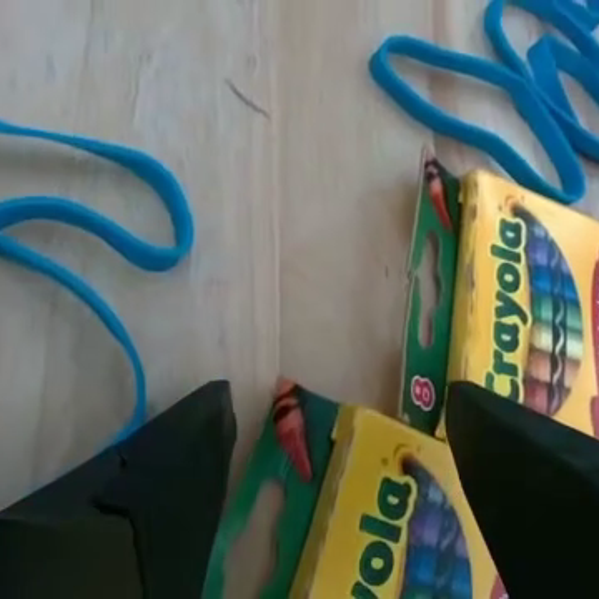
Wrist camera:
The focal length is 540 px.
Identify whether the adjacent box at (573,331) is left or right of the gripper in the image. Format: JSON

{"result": "right"}

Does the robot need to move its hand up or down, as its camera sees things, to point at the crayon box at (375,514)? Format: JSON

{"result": "down"}

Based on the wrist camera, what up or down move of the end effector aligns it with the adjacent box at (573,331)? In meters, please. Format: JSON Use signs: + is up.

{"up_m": 0.002}

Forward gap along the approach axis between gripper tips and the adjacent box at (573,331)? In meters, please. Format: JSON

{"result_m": 0.030}

